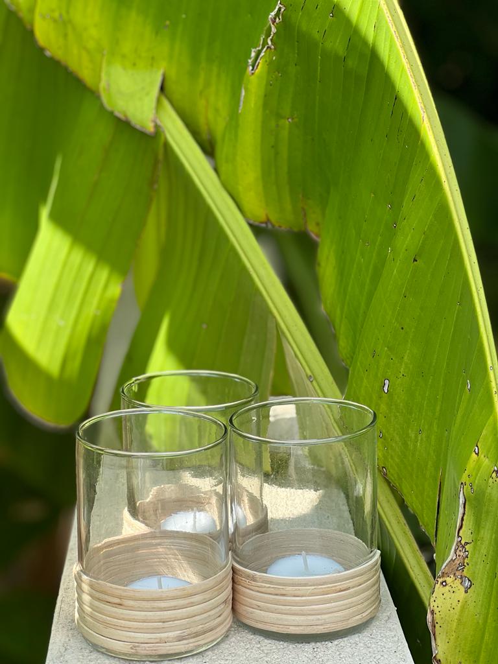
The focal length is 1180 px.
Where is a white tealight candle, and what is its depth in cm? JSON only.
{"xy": [304, 565], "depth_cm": 60.3}
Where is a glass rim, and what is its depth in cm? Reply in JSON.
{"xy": [148, 412], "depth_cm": 62.9}
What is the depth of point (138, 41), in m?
0.756
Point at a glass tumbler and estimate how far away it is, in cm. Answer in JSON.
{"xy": [162, 554], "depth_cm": 60.5}
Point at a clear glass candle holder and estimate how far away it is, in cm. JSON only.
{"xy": [305, 515], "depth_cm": 62.4}
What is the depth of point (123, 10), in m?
0.754
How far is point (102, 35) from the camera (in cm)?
77.2
